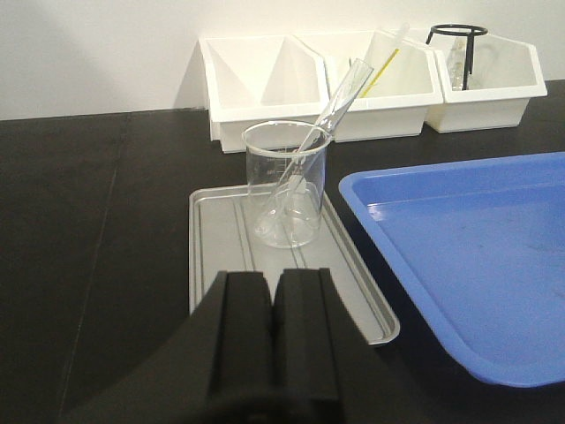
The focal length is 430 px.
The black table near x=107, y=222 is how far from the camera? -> 44.4 centimeters
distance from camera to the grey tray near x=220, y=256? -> 38.7 centimeters
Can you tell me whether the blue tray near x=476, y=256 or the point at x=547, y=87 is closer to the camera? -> The blue tray near x=476, y=256
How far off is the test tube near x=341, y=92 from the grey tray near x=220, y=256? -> 17.8 centimeters
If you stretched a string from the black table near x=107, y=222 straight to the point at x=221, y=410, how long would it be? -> 41.3 centimeters
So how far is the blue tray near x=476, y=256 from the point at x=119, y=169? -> 41.9 centimeters
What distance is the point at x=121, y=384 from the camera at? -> 6.9 centimeters
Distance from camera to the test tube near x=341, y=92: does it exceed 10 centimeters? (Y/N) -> Y
